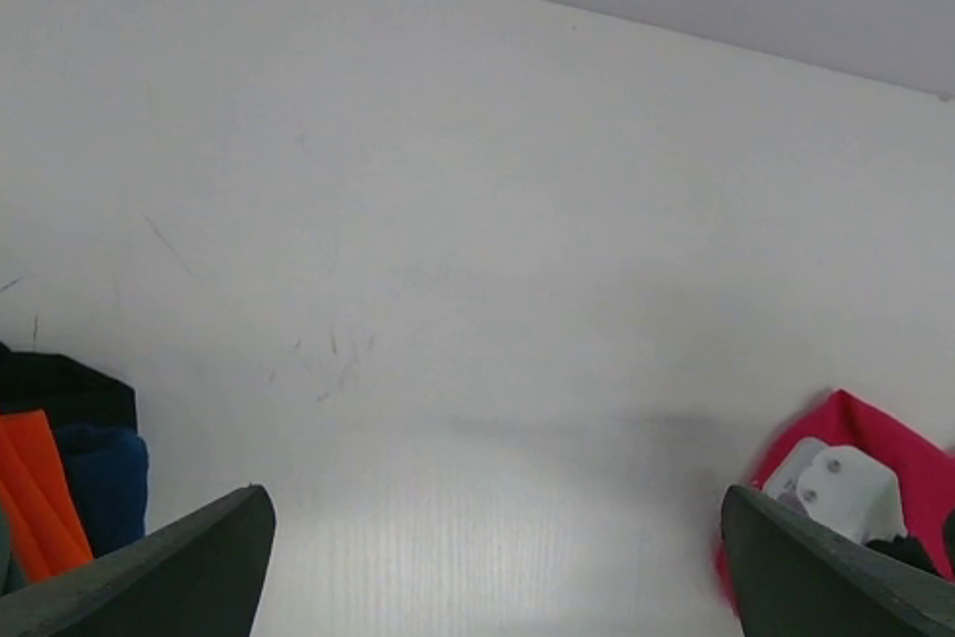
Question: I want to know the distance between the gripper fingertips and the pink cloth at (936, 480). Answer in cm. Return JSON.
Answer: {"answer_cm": 42.5}

